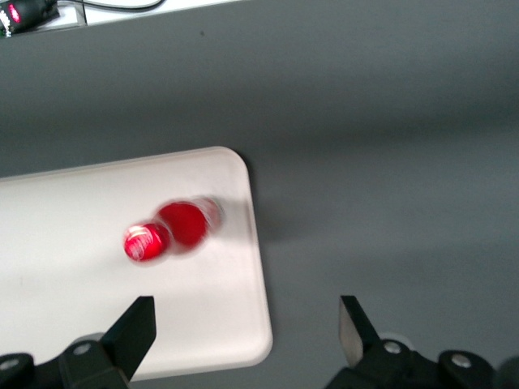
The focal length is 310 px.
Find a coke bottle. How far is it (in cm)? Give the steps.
Location: (174, 228)
Opposite edges: (165, 205), (179, 252)
Span in the image = √((179 - 165)² + (252 - 205)²) = 49 px
Actual span ≈ 4.4 cm
Depth = focal length × actual span / span in the image = 310 × 4.4 / 49 = 27.8 cm
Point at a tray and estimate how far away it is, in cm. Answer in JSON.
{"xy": [89, 267], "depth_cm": 38.8}
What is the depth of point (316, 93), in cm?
38.5
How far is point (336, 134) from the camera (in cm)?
38.5
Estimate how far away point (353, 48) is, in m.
0.384
